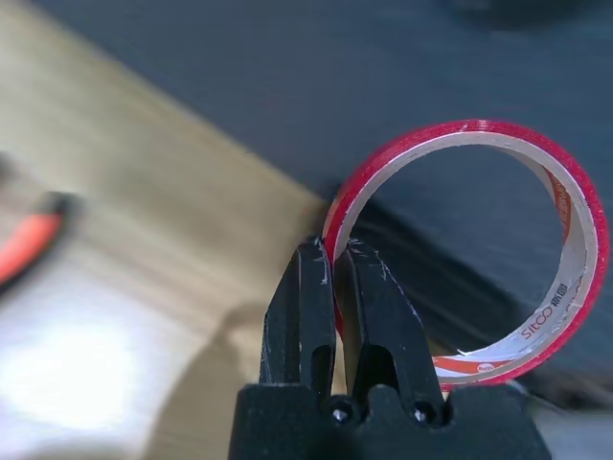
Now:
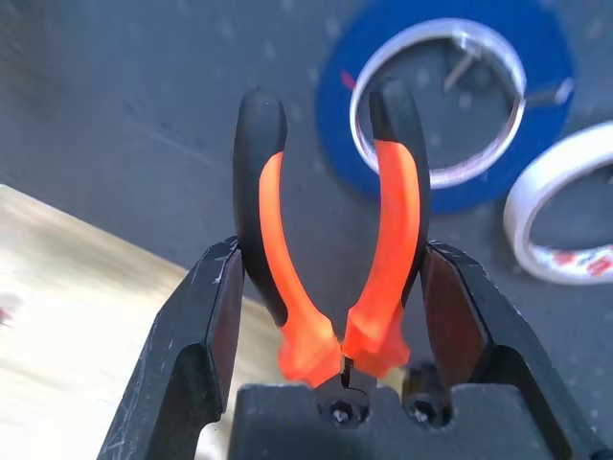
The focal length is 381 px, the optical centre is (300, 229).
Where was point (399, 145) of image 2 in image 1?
moved
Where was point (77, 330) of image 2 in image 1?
out of view
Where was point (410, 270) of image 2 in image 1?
moved
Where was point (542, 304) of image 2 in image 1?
[480, 75]
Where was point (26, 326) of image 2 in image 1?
out of view
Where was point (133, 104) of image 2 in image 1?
out of view
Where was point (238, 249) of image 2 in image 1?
on the gripper
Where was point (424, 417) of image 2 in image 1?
on the gripper
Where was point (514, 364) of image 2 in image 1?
on the gripper
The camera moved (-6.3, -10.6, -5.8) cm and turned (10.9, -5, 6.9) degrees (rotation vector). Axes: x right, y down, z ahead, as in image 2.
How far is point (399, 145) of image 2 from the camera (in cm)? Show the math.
Match in image 1: it moved, so can't triangulate
Depth by eye ≈ 11.4 cm
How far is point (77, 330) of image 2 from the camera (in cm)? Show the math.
Match in image 1: out of view, so can't triangulate
Depth by eye ≈ 27.4 cm
